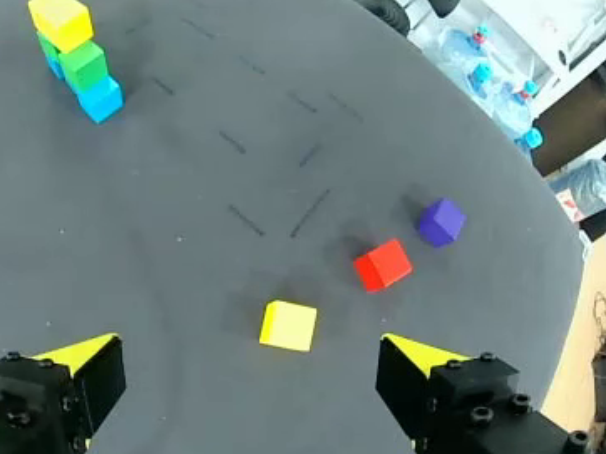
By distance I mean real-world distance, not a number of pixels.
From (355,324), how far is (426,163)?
18.4cm

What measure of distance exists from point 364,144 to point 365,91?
0.233 ft

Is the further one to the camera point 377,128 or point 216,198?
point 377,128

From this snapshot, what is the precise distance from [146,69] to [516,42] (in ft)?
4.973

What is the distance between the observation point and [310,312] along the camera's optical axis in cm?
23.9

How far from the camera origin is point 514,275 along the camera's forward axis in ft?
1.156

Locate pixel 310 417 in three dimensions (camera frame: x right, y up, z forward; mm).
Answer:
(9, -148, 248)

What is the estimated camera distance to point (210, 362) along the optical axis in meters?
0.238

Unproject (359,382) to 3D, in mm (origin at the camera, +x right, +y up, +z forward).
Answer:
(48, -126, 267)

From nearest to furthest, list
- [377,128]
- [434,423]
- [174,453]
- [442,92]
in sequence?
[434,423] → [174,453] → [377,128] → [442,92]

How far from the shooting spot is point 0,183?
22.0cm

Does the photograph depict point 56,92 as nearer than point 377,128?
Yes

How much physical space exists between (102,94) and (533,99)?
55.93 inches

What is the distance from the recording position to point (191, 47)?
31.5cm

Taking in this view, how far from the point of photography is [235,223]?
27.4 centimetres

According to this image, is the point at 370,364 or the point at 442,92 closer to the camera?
the point at 370,364

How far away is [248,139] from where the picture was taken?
30.0 centimetres

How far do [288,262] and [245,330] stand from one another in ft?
0.209

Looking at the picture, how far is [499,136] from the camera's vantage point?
1.358 feet

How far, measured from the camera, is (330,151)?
321 mm

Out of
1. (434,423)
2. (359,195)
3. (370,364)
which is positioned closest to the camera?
(434,423)

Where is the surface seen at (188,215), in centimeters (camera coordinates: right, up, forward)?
(-8.9, 0.9, 26.5)

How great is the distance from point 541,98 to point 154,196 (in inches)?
57.19
